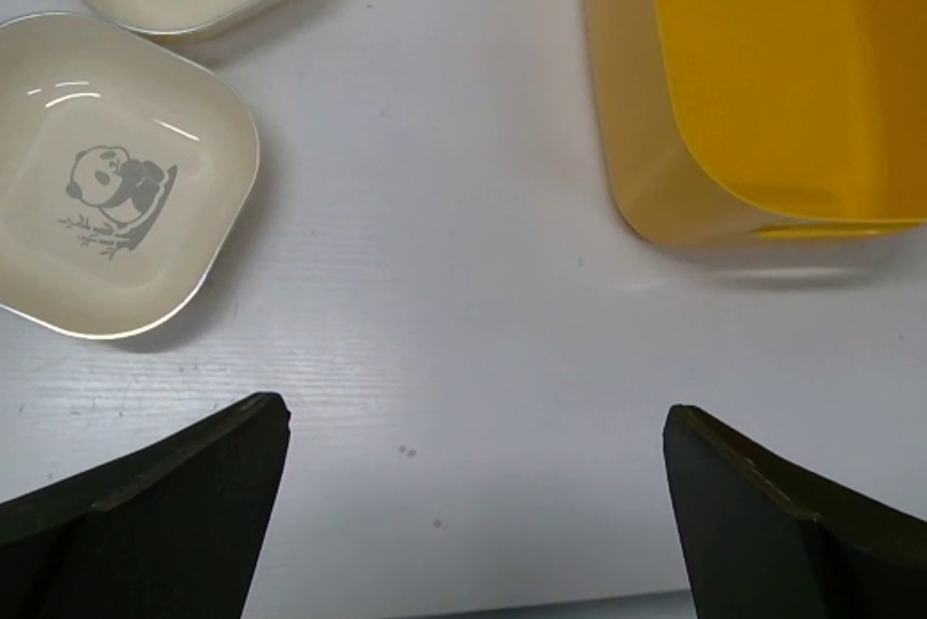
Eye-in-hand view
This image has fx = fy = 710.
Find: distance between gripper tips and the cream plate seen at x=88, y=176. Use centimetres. From the end effector fingertips to the cream plate seen at x=88, y=176 it is 31.0 centimeters.
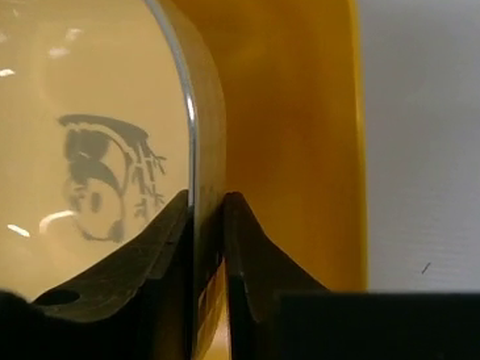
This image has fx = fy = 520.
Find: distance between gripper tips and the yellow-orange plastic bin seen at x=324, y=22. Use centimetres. From the end effector fingertips to the yellow-orange plastic bin seen at x=324, y=22 it is 6.2 centimeters.
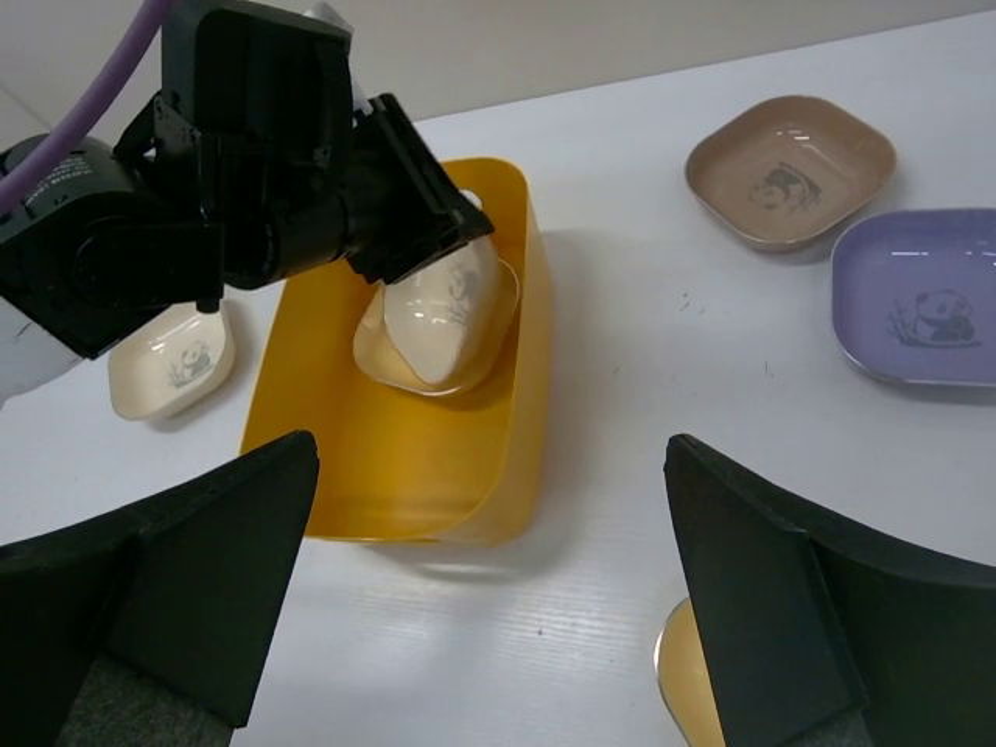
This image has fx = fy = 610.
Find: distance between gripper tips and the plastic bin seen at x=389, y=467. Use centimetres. From the end effector fingertips to the plastic bin seen at x=389, y=467 it is 39.7 centimeters.
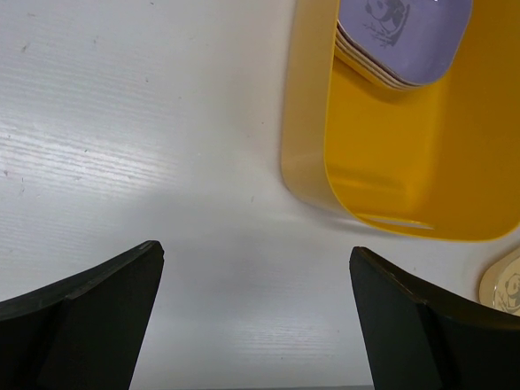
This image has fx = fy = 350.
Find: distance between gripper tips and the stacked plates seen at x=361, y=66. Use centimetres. From the end effector fingertips to the stacked plates seen at x=361, y=66 it is 24.8 centimeters.
